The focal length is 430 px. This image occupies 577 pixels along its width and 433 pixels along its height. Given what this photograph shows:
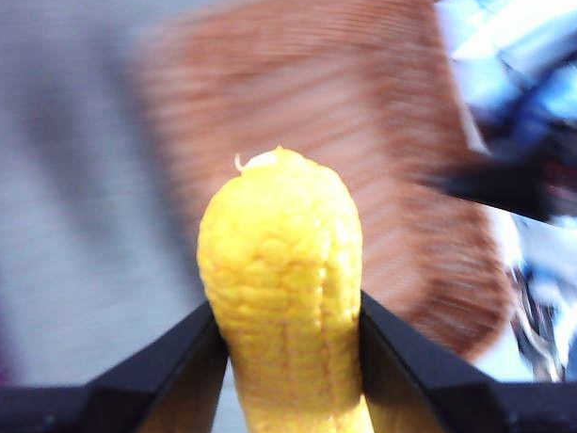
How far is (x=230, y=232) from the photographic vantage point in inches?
4.04

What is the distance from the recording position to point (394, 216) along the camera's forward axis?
38.9 centimetres

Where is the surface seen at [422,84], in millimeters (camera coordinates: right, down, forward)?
(115, -114, 370)

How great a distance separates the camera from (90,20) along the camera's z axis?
341 mm

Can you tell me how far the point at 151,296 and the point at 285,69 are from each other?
0.209 metres

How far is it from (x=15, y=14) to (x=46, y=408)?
0.341 metres

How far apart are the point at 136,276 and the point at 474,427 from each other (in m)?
0.292

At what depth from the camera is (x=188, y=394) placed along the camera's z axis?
0.101 m

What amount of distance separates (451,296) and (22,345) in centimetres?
33.8

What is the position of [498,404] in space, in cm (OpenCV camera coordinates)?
(3.5, 3.1, 7.2)

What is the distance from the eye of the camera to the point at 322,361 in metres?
0.114

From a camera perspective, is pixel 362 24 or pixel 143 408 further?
pixel 362 24

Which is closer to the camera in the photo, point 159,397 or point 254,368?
point 159,397

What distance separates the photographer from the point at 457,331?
0.367 m

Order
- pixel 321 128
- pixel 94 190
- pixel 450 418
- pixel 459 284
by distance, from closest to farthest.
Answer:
pixel 450 418, pixel 94 190, pixel 321 128, pixel 459 284

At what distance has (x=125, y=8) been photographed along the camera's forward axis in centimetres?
36.0

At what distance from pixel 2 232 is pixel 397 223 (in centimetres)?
30.6

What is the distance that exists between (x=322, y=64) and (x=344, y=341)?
289 millimetres

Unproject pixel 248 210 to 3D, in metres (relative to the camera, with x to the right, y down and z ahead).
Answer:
(-0.010, -0.001, 0.102)

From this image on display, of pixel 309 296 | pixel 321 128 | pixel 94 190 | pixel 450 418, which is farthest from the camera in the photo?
pixel 321 128

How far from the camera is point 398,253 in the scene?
387 millimetres

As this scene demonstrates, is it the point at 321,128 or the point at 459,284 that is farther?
the point at 459,284

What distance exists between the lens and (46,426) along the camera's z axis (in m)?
0.061
